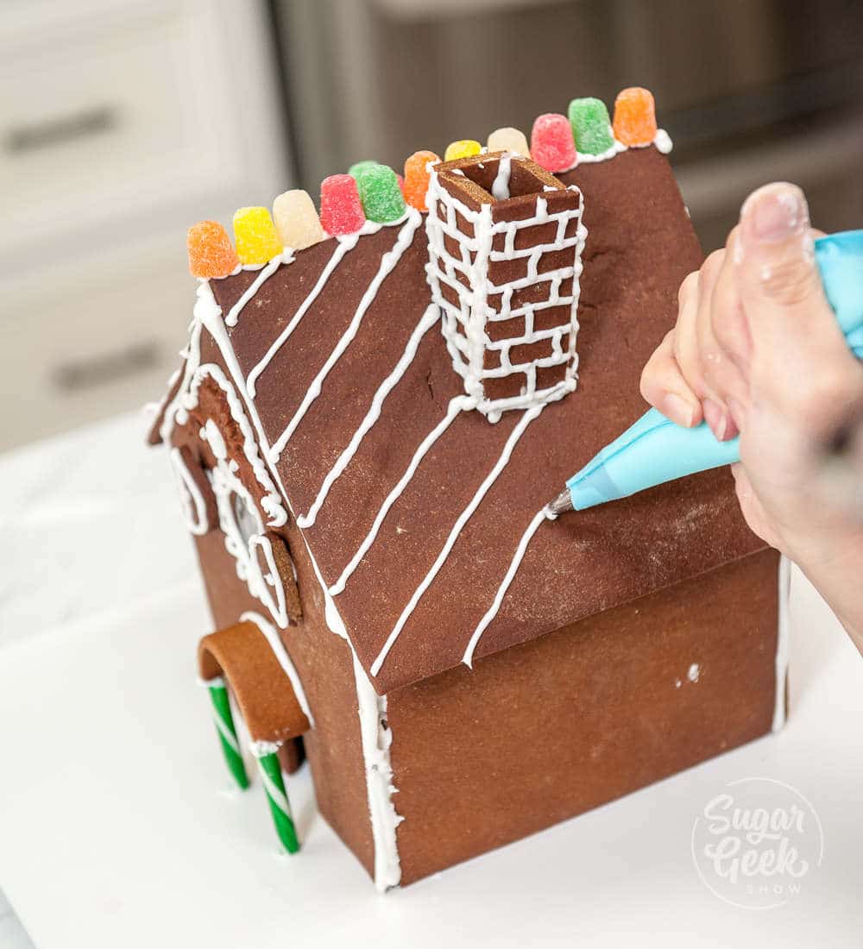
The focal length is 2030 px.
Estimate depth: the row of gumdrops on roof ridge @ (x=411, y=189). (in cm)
66.0 cm.
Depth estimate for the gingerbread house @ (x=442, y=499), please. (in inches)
25.2 in.
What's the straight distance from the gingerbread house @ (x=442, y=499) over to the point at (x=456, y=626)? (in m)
0.041 m.
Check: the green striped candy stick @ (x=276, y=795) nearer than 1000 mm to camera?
Yes.
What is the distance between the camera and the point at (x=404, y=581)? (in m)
0.628 m.
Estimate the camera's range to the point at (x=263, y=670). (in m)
0.690 m.
